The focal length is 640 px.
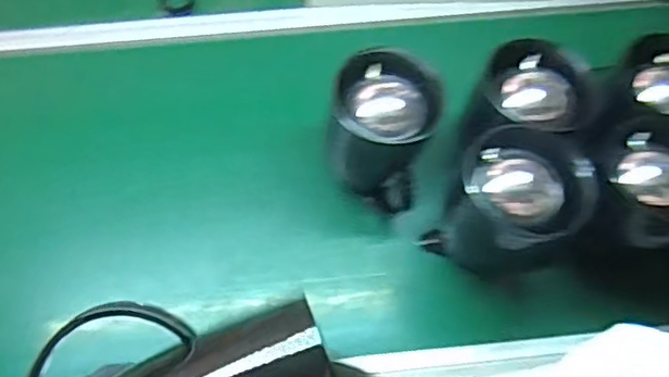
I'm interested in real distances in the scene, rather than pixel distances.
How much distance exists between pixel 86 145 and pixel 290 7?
40.3 centimetres

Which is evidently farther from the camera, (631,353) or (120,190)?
(120,190)

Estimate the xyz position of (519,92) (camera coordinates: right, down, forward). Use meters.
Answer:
(0.214, -0.116, 0.803)

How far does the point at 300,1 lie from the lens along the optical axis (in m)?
1.045

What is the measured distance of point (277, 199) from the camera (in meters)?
0.888

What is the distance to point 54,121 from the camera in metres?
0.953

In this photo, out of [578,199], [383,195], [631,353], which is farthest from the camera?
[383,195]

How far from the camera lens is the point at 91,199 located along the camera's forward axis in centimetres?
90.5

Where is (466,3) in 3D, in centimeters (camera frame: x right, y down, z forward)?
(21.0, -30.6, 108.9)

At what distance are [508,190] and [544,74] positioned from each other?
0.526 ft

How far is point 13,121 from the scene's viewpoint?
3.016 feet

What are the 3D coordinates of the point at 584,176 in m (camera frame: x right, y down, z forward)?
(0.253, -0.015, 0.715)

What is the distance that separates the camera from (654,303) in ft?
2.929

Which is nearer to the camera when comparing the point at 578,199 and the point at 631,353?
the point at 631,353

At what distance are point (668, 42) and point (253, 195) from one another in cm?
54.3

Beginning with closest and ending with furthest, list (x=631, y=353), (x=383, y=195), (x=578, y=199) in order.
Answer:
(x=631, y=353) < (x=578, y=199) < (x=383, y=195)

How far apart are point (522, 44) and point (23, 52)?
72.3cm

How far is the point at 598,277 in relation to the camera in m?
0.887

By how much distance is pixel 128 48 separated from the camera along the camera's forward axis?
3.274 ft

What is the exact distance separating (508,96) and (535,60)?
57 millimetres

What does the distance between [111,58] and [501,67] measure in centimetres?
59.1

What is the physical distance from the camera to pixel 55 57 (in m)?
0.955
